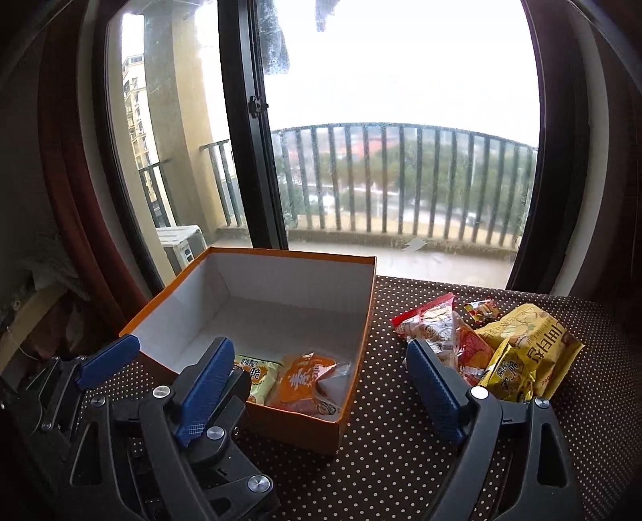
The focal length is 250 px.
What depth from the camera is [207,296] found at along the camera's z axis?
41.2 centimetres

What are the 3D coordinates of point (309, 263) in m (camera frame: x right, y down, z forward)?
(-0.013, -0.016, 0.365)

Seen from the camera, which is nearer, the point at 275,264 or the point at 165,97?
the point at 275,264

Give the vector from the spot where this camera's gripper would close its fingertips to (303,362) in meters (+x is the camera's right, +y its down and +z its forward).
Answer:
(-0.020, 0.071, 0.164)

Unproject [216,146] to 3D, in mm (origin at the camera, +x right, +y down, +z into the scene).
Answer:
(-986, -1255, 2029)

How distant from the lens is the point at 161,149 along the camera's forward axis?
6.236 feet

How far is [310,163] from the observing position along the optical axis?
1.987 feet

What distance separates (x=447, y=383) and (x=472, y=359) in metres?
0.231

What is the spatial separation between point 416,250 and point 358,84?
469 millimetres

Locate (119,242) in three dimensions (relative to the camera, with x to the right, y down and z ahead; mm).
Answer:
(-991, -161, 932)

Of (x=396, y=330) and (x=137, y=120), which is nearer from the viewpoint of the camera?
(x=396, y=330)

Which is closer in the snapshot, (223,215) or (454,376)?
(454,376)

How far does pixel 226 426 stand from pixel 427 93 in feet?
2.096

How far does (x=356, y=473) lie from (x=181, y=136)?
2536 millimetres

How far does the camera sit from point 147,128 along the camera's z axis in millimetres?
1755

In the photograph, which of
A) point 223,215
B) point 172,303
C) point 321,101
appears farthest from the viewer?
point 223,215

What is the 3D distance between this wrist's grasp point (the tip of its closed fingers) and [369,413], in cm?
20.1

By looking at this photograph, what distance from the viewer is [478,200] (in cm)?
51.6

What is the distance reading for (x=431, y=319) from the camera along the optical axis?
308 millimetres

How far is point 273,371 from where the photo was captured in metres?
0.297

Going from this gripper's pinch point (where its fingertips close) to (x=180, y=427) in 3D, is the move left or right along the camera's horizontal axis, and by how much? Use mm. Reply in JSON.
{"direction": "left", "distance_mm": 45}

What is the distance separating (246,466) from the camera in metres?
0.064

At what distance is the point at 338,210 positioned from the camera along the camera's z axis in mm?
668

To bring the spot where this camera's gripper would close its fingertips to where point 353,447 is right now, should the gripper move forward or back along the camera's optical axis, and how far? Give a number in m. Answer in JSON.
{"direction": "forward", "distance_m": 0.102}

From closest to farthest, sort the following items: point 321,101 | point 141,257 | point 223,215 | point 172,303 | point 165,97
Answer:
1. point 172,303
2. point 321,101
3. point 141,257
4. point 165,97
5. point 223,215

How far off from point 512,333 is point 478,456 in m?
0.345

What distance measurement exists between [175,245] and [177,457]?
1.609m
